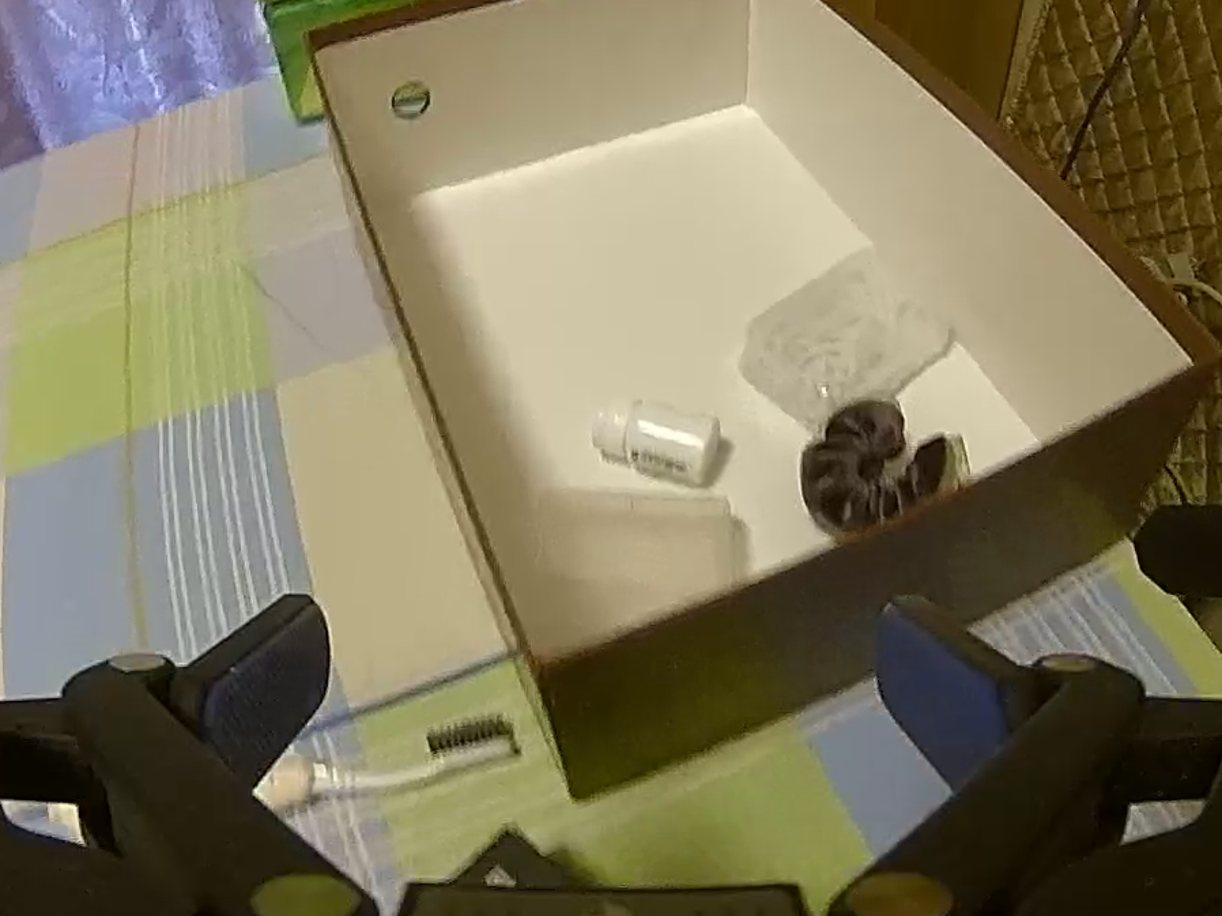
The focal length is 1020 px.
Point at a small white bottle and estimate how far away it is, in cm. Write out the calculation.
Pixel: (662, 438)
Edge pixels: (592, 431), (720, 457)
Size in pixels = √((720 - 592)² + (457 - 431)²) = 131 px
Physical size ≈ 5.3 cm
Depth = focal length · physical size / size in pixels = 1020 · 5.3 / 131 = 41.3 cm
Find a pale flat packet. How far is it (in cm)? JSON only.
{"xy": [641, 551], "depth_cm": 39.4}
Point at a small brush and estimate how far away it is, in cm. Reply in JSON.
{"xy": [471, 738], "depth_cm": 34.2}
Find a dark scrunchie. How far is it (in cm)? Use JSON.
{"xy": [866, 470], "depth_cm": 38.3}
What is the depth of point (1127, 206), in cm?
79.9
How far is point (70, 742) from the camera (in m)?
0.084
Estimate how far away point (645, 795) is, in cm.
33.1
